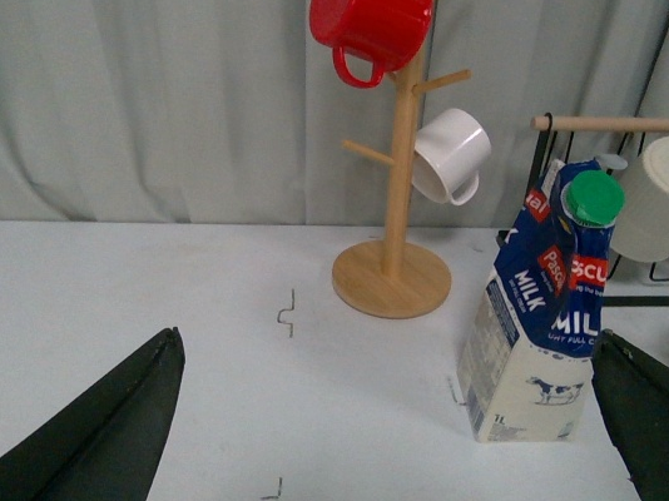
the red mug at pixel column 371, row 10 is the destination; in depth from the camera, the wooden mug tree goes closer
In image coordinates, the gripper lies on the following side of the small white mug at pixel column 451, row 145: left.
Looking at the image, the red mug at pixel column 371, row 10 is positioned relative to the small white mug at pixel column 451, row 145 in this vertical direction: up.
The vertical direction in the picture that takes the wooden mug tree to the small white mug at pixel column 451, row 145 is up.
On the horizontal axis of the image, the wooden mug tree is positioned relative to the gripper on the right.
